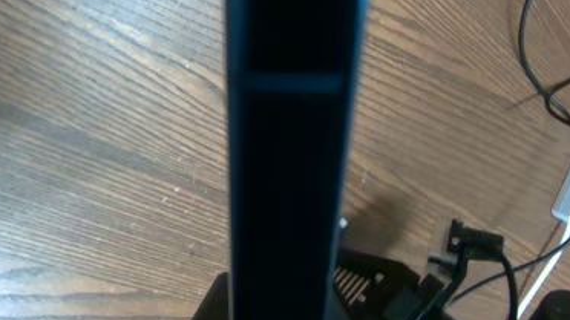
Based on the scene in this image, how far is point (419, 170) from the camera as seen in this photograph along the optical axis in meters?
0.48

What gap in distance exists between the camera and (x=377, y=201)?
0.46 metres

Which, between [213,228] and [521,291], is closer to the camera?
[213,228]

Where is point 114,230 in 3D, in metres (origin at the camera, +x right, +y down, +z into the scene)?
(-0.117, 0.048, 0.339)

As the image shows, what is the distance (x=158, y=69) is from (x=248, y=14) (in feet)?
0.97

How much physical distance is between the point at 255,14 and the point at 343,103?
0.035 ft

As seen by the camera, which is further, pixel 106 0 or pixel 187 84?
pixel 187 84

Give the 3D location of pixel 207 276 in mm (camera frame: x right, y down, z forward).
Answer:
(-61, 90, 392)

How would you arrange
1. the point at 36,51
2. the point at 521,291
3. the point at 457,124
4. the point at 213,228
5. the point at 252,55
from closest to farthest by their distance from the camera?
the point at 252,55
the point at 36,51
the point at 213,228
the point at 457,124
the point at 521,291

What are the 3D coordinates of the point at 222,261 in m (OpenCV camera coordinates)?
(-0.049, 0.079, 0.394)

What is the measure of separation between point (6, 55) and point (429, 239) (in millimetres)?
415

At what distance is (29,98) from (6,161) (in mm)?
41

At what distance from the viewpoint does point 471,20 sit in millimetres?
452

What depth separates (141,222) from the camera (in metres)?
0.35

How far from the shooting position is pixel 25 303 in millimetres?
323

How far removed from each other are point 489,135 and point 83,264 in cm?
39.9

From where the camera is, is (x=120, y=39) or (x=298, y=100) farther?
(x=120, y=39)

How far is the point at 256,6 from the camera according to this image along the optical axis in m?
0.04

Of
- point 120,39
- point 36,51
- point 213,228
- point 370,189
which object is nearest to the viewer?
point 36,51

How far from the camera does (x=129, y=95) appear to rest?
315mm

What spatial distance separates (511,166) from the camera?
1.804 ft

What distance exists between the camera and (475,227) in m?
0.55

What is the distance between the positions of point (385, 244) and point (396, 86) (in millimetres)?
153
